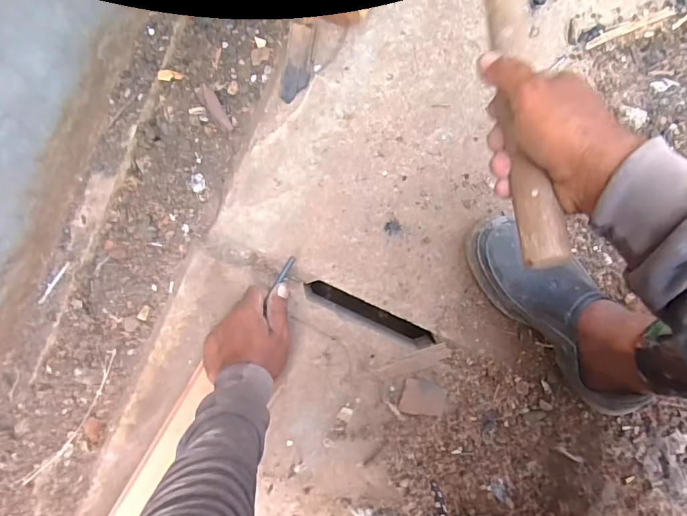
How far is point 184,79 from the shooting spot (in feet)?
2.126

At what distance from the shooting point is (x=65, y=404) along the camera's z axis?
0.671 m

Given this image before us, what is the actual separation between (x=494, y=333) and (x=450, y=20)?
1.361 feet

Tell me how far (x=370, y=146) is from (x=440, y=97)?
111 millimetres

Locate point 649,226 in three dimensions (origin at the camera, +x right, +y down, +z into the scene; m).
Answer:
(0.190, -0.019, 0.286)

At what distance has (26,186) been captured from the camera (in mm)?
567

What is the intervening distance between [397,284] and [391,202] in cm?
11.1

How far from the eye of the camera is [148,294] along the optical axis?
662mm

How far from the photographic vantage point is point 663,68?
1.912 ft

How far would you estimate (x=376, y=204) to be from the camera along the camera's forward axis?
24.26 inches

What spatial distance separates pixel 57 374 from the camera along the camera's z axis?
0.680 metres

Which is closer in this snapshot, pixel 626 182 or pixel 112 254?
pixel 626 182

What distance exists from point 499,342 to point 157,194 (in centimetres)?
51.9

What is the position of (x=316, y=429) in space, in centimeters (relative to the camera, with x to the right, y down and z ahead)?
(-3.7, 23.7, 63.7)

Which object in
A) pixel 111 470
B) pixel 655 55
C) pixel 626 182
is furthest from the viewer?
pixel 111 470

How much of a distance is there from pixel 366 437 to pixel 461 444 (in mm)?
127

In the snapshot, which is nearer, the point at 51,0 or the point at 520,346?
the point at 51,0

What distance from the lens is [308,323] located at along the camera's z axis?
2.066ft

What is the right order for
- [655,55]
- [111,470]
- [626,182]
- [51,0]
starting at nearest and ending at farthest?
1. [626,182]
2. [51,0]
3. [655,55]
4. [111,470]

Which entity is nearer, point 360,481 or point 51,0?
point 51,0

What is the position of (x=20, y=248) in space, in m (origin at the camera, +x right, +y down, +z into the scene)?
(-0.425, -0.012, 0.606)

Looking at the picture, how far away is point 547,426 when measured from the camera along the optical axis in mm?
599

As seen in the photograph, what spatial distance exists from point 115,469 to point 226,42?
620 millimetres
